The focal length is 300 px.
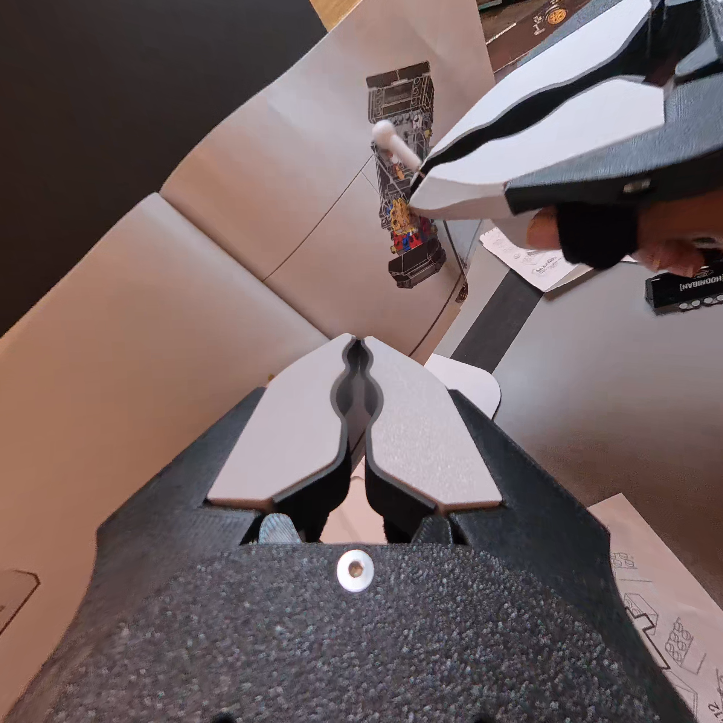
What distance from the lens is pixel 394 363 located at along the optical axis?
0.348ft

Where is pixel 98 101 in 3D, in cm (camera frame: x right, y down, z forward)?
(-8.0, -7.9, 9.2)

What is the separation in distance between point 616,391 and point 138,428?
330mm

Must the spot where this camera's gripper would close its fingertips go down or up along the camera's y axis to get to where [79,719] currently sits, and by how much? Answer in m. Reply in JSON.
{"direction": "down", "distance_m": 0.051}

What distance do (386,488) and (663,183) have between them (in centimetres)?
10.8

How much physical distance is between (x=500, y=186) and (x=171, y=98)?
116 mm

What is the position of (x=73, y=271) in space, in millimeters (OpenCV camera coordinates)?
(-82, -26, 86)

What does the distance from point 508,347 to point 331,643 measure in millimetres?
321

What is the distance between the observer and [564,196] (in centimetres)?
9.7

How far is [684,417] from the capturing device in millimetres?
231

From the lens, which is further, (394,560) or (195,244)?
(195,244)

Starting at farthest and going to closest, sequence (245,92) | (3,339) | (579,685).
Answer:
(245,92) → (3,339) → (579,685)

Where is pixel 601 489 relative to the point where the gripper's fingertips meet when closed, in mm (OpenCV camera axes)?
(184, 108, 89)

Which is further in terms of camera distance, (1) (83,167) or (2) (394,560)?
(1) (83,167)

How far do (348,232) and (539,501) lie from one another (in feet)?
0.388

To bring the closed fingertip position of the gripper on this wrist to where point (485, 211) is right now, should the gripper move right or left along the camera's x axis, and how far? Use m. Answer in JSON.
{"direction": "right", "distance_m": 0.050}

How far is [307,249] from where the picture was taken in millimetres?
124

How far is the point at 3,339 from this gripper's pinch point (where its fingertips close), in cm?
11.4

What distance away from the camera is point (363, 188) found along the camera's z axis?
134mm

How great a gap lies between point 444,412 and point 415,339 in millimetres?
79

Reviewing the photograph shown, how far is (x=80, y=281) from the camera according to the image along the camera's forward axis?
8.7 cm

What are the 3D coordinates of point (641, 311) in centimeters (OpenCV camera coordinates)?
(25.6, -4.6, 27.7)

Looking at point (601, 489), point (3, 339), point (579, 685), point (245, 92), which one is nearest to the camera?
point (579, 685)

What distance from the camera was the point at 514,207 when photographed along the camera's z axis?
11.1cm

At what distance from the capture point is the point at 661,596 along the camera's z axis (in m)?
0.188

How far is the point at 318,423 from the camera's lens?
3.22 inches
